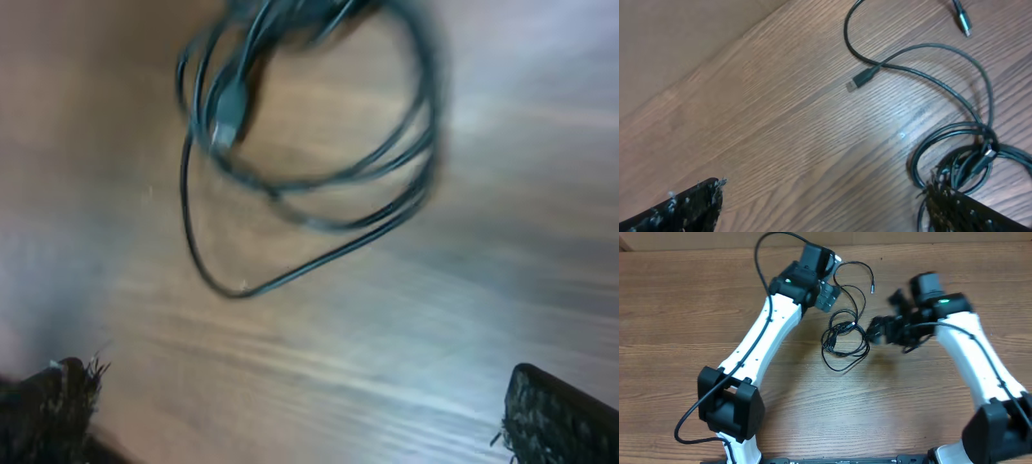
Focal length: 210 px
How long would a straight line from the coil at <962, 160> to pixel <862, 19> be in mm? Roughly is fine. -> Just about 227 mm.
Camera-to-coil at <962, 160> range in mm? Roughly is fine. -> Close to 241 mm.
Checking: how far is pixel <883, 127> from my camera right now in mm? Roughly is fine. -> Roughly 273 mm.
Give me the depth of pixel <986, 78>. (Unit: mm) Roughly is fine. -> Approximately 249 mm.
